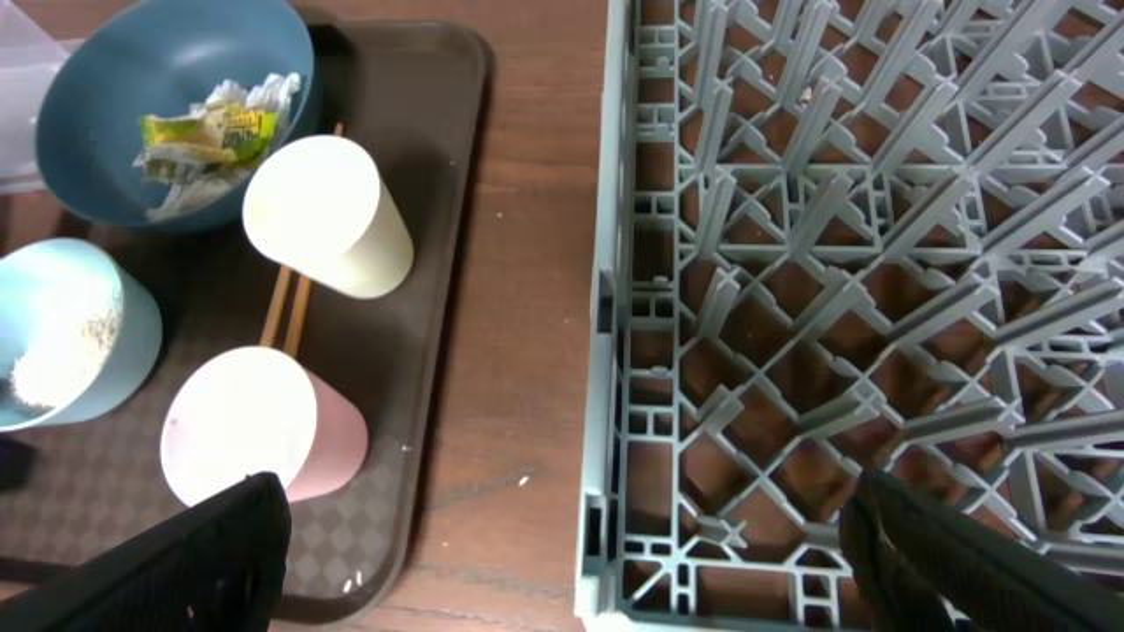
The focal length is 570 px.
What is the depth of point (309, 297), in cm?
37.4
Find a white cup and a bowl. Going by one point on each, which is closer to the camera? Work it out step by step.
White cup: pixel (322, 218), depth ≈ 29.6 cm
Bowl: pixel (67, 290), depth ≈ 37.1 cm
Depths: 29.6 < 37.1
Answer: white cup
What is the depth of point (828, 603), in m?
0.271
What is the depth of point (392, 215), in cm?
32.1
